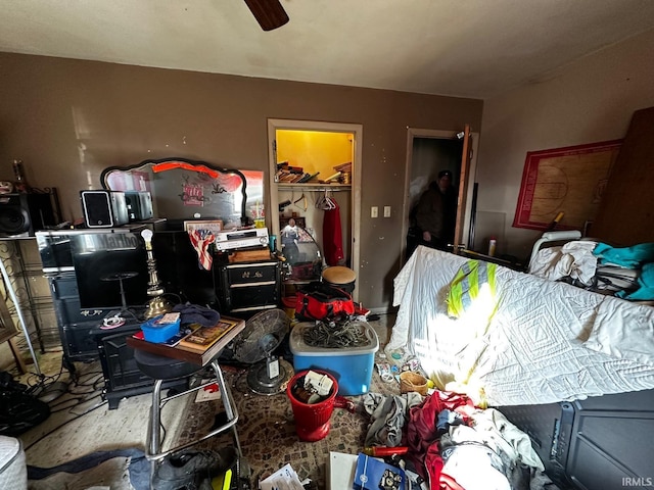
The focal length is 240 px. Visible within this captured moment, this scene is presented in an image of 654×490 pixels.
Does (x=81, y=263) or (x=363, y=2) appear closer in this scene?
(x=363, y=2)

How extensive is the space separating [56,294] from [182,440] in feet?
4.87

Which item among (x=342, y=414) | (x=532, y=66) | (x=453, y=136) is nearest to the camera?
(x=342, y=414)

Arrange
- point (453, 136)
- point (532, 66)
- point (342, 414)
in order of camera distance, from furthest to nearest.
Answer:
point (453, 136)
point (532, 66)
point (342, 414)

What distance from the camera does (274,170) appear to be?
96.0 inches

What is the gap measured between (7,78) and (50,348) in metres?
2.27

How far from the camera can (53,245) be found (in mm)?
1813

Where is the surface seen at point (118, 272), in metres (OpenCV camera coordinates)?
(-1.47, 0.19, 1.72)

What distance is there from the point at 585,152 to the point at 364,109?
187 centimetres

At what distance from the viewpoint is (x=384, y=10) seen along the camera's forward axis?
141 centimetres

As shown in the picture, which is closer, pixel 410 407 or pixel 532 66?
pixel 410 407

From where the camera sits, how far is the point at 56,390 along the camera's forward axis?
1730 mm

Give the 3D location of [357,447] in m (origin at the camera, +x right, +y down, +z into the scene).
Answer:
(0.17, 1.15, 1.38)

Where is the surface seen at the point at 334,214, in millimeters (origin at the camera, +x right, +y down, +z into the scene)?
(93, -364, 2945)

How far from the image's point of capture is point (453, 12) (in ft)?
4.68

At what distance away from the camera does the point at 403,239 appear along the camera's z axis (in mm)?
2910

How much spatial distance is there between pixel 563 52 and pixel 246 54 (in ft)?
7.84

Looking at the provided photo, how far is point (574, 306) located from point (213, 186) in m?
2.65

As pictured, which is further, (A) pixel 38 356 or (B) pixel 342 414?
(A) pixel 38 356

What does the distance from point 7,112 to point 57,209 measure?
0.79 m

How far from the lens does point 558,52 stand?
1815mm

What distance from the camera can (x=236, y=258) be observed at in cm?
200

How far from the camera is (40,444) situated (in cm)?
141
